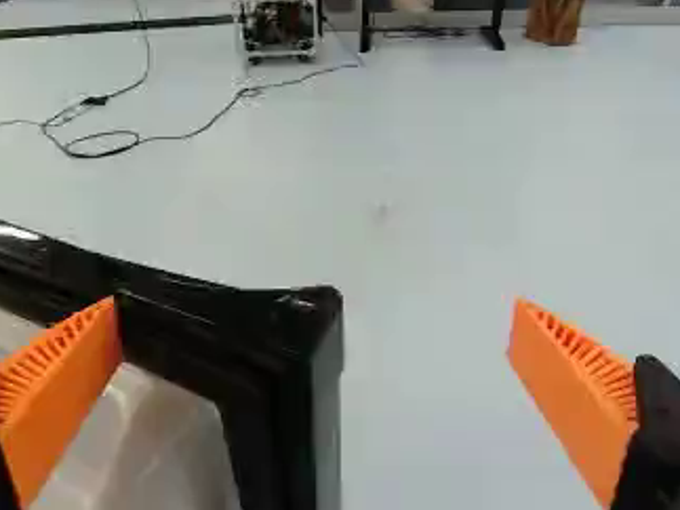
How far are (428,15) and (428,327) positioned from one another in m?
3.131

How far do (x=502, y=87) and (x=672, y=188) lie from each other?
1.150 meters

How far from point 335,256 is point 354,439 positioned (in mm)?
611

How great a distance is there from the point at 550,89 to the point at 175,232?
2.175m

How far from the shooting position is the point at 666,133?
225.4cm

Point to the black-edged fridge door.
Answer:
(310, 454)

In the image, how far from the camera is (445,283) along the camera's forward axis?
4.735 feet

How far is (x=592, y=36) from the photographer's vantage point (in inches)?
141.12

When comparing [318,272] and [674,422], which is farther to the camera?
[318,272]

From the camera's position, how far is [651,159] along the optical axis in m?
2.063

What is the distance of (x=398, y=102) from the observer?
2591mm

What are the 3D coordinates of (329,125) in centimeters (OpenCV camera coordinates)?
(-4.9, -62.1, 235.3)

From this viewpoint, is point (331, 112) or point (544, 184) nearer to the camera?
point (544, 184)

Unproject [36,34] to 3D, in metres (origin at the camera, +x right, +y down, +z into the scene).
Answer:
(-2.553, -1.848, 3.939)

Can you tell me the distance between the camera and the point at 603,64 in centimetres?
305.6

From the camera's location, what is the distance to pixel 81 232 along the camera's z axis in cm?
166.0

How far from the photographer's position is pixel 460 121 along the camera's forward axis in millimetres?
2379

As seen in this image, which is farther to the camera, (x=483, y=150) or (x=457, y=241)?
(x=483, y=150)
